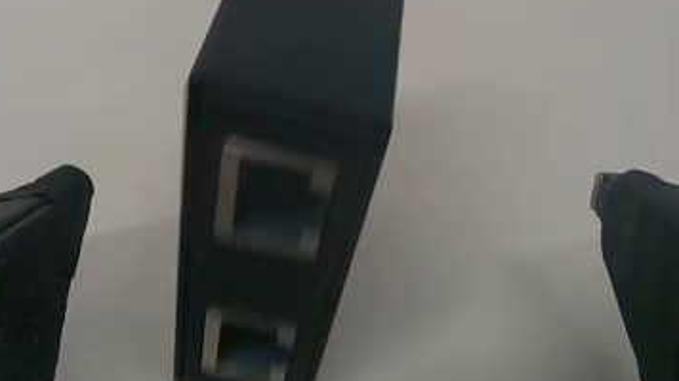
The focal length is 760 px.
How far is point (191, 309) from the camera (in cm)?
9.3
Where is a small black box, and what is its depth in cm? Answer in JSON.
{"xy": [298, 140], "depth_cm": 7.6}
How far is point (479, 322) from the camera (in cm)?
11.1
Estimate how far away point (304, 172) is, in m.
0.078
